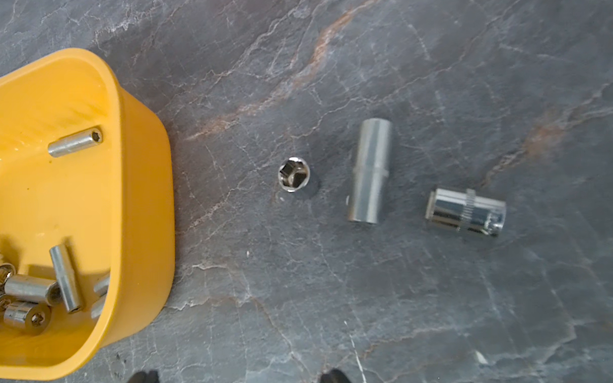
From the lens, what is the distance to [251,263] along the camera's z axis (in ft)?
0.637

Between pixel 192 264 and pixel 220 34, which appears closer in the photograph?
pixel 192 264

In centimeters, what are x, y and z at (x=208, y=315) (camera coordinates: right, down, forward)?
(-5.9, 6.9, 19.5)

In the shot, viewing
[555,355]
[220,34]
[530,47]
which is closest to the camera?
[555,355]

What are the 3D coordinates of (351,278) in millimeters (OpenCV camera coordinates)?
(21, 41, 181)

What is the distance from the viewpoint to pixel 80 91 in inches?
7.52

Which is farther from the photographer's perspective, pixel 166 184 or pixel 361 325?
pixel 166 184

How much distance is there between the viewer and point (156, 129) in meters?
0.196

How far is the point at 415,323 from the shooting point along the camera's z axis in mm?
172

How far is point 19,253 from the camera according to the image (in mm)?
235

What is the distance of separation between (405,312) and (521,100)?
4.12 inches

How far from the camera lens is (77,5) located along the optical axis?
0.875 ft

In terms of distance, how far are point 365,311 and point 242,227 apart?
0.255ft

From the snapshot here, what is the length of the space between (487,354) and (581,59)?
0.126 meters

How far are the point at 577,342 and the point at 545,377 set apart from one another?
1.8cm

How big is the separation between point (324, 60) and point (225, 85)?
0.064 meters

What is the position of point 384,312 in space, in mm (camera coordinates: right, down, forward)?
(35, 54, 176)

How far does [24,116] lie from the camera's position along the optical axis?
0.209 m

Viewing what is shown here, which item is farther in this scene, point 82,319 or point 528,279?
point 82,319

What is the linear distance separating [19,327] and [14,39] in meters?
0.258

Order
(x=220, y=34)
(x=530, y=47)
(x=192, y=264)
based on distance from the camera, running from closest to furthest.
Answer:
(x=530, y=47)
(x=192, y=264)
(x=220, y=34)

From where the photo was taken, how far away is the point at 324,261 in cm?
18.6

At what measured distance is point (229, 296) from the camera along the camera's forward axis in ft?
0.637
